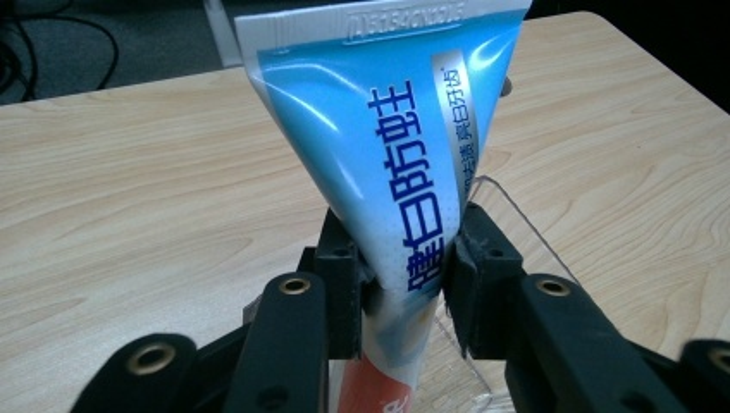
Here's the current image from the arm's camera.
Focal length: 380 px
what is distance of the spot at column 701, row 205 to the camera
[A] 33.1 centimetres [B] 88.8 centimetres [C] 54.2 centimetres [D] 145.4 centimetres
[A]
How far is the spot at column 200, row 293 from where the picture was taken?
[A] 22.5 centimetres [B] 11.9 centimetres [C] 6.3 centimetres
[A]
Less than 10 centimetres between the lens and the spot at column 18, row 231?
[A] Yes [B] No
[B]
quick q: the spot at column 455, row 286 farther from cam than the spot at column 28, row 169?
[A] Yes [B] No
[B]
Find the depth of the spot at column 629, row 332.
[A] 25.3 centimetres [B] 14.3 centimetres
[A]
